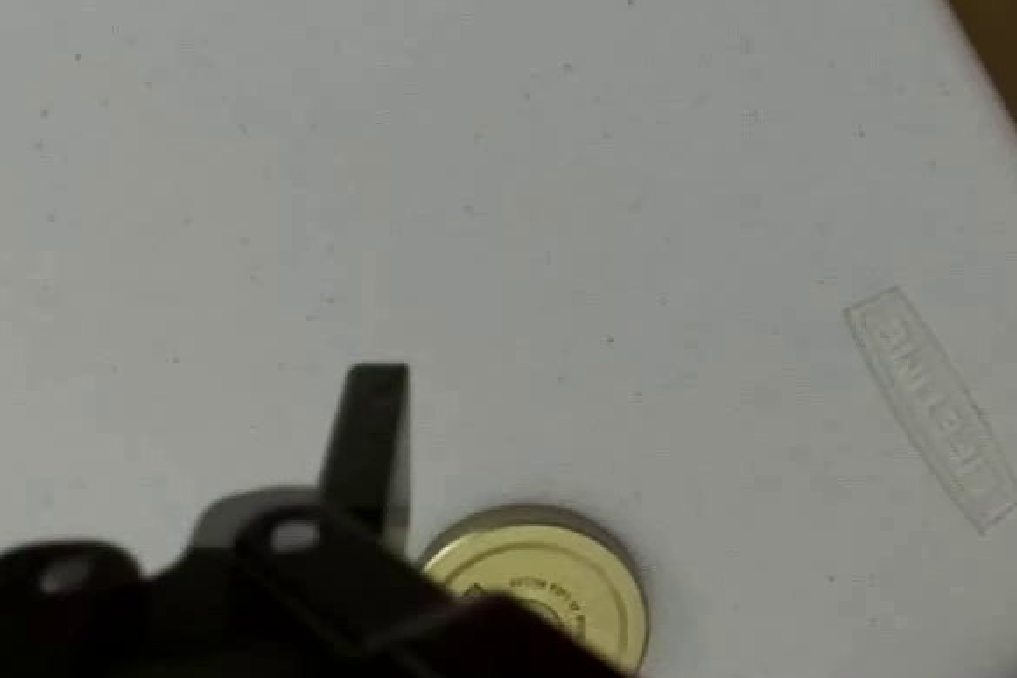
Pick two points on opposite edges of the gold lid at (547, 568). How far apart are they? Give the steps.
True span ≈ 5.6 cm
Edge pixels: (453, 525), (647, 614)
Apparent span = √((647 − 453)² + (614 − 525)²) = 213 px
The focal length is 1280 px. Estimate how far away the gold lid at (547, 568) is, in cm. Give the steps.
Distance = focal length × true span / apparent span = 1280 × 5.6 / 213 = 33.7 cm
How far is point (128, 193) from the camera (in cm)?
30.0
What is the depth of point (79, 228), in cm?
30.1
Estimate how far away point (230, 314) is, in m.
0.311
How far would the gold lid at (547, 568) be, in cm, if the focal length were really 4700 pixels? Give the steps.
Distance = focal length × true span / apparent span = 4700 × 5.6 / 213 = 123.6 cm
